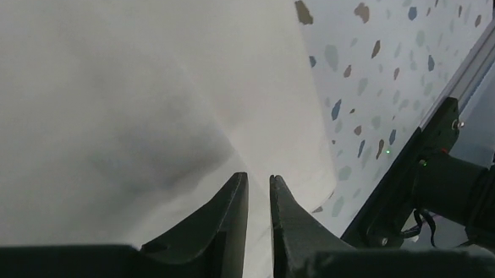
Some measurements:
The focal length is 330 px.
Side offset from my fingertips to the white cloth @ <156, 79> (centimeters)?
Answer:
4.5 to the left
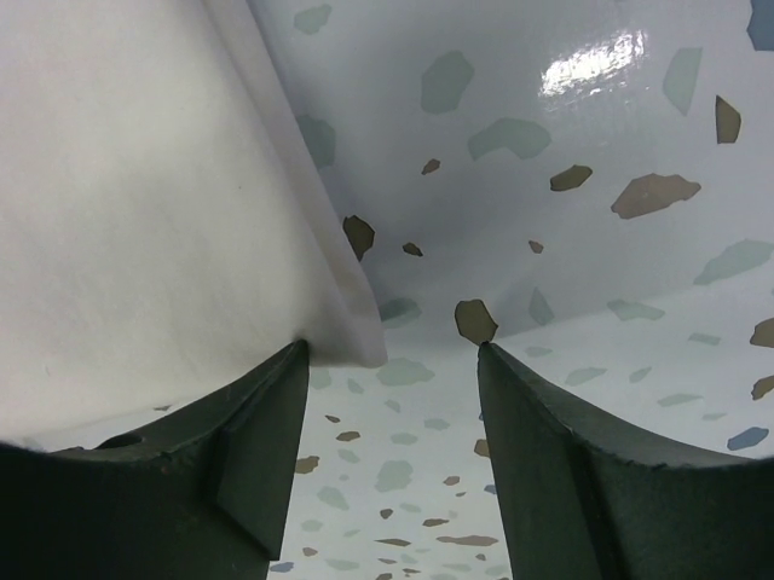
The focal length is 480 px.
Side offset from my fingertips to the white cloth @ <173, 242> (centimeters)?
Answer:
6.3 to the left
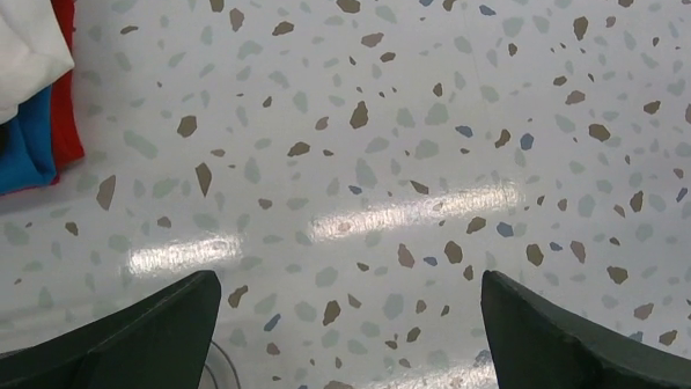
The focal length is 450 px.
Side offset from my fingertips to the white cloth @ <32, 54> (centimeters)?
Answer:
20.8 to the left
